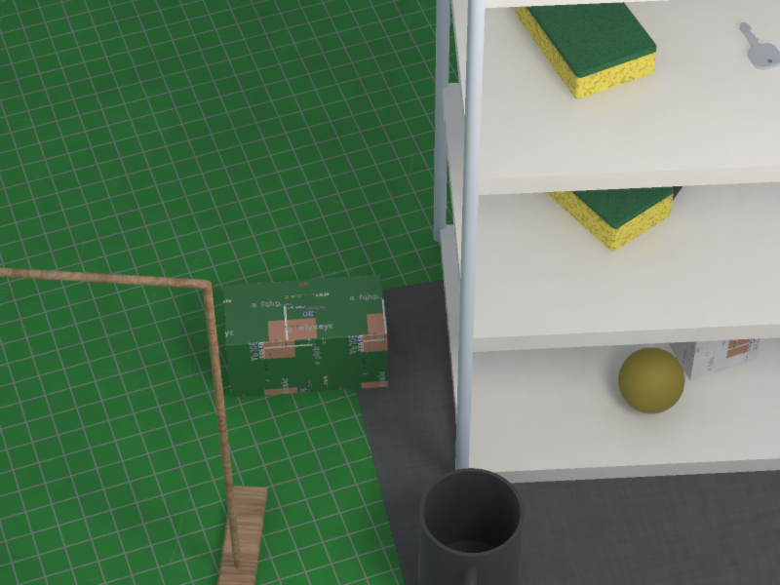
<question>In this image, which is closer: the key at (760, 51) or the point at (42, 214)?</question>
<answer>The key at (760, 51).</answer>
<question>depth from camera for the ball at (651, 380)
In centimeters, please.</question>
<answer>~191 centimetres.</answer>
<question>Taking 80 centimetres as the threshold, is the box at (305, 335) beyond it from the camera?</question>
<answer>Yes.</answer>
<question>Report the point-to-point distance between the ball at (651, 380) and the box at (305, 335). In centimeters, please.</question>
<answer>~30 centimetres.</answer>
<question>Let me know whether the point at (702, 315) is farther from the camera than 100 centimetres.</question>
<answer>Yes.</answer>
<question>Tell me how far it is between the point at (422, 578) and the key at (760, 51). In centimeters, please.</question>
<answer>~50 centimetres.</answer>
